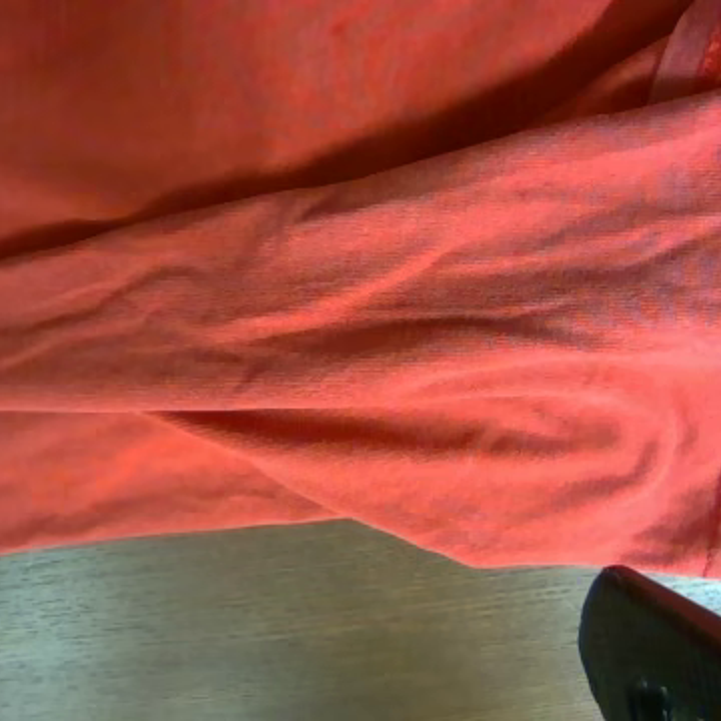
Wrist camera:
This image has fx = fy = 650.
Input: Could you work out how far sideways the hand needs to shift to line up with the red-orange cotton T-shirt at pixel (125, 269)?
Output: The off-center distance of the red-orange cotton T-shirt at pixel (125, 269) from the gripper centerline is 4.8 centimetres left.
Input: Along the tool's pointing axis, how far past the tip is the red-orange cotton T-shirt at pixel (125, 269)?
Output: Depth-wise, along the approach, the red-orange cotton T-shirt at pixel (125, 269) lies in front of the fingers by 11.7 centimetres.
